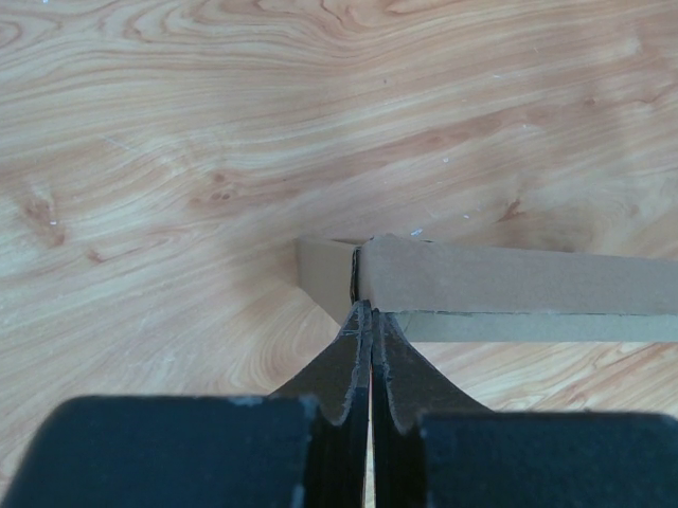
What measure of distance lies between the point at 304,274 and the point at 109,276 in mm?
104

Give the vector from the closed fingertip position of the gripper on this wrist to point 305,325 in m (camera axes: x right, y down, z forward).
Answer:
(-0.030, 0.024, 0.128)

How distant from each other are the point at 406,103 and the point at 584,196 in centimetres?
15.1

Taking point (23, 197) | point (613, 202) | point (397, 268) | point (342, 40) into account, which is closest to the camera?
point (397, 268)

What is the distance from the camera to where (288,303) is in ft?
0.904

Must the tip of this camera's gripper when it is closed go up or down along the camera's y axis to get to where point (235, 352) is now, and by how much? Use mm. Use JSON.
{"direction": "down", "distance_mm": 38}

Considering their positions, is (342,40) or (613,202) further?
(613,202)

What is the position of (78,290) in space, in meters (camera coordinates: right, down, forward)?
(-0.137, 0.019, 0.252)

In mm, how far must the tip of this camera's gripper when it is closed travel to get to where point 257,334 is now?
138

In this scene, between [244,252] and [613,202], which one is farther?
[613,202]

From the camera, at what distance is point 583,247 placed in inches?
12.74

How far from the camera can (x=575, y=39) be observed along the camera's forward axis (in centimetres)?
33.3

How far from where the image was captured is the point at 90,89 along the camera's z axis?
0.259 meters

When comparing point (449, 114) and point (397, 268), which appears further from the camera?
point (449, 114)

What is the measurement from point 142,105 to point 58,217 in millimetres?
75

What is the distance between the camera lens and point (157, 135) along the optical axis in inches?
10.43

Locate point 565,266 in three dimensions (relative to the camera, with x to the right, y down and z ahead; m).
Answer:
(0.081, 0.004, 0.158)

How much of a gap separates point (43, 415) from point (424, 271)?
22.0 cm

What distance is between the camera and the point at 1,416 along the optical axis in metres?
0.241

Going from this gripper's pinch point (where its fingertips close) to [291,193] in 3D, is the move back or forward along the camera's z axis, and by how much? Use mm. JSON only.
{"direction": "forward", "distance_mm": 131}

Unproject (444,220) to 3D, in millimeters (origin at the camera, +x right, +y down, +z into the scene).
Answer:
(70, -22, 301)

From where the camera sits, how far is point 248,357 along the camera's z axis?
26.9cm

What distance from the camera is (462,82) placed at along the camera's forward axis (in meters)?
0.309

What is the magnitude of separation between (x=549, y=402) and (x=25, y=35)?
0.387 meters

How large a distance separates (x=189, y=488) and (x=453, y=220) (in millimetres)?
288

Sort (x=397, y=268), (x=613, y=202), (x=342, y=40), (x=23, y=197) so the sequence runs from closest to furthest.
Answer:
(x=397, y=268) < (x=23, y=197) < (x=342, y=40) < (x=613, y=202)

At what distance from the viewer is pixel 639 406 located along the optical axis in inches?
12.89
